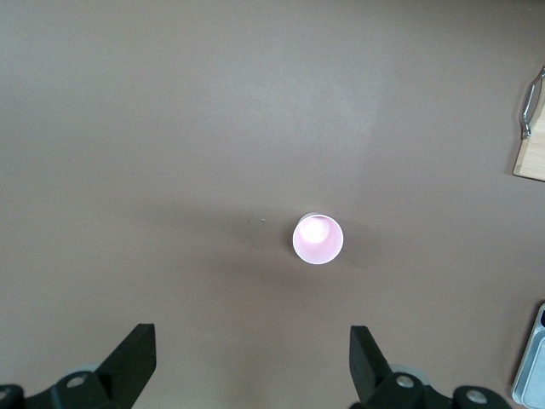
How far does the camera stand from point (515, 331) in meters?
0.602

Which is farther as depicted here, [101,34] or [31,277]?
[31,277]

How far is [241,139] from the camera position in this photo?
558mm

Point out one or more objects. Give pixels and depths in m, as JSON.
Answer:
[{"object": "pink cup", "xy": [318, 239], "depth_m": 0.583}]

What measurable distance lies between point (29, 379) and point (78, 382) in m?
0.743

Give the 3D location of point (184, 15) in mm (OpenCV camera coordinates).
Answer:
(-146, -310, 528)

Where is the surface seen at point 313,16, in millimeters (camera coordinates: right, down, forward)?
(62, -306, 523)

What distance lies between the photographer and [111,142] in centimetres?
56.4

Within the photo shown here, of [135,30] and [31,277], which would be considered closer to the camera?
[135,30]

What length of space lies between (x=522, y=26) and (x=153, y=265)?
730 mm

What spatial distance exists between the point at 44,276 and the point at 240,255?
1.213 ft

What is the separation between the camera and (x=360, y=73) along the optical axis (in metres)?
0.536

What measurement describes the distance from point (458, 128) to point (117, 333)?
2.345ft

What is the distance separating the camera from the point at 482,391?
96 millimetres

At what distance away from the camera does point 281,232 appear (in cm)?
58.4

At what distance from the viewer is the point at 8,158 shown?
57.3cm

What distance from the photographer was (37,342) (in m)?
0.632
